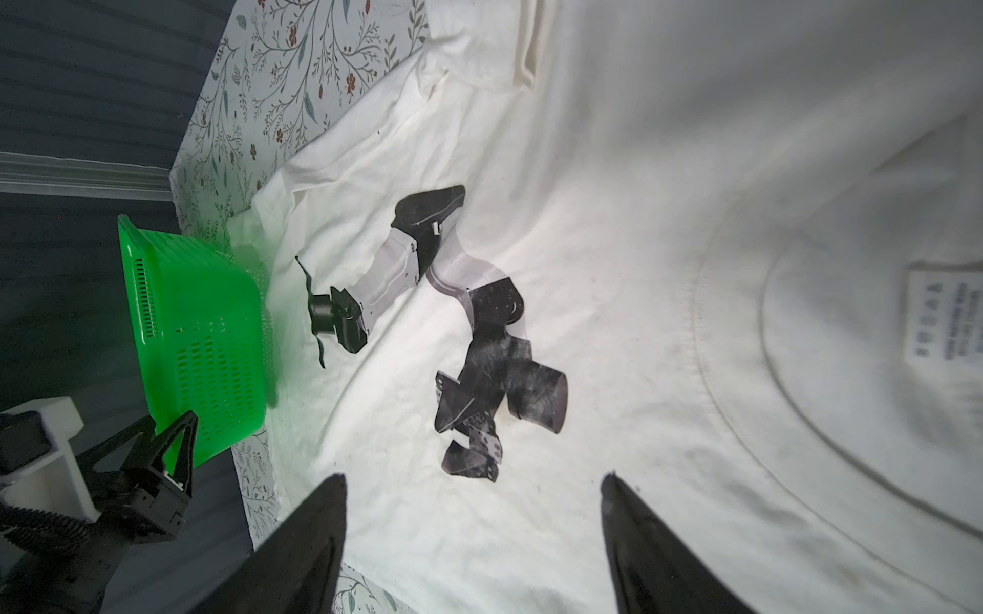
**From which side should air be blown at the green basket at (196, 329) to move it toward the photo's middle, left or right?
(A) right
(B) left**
B

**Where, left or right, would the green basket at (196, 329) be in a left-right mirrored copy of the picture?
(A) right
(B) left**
A

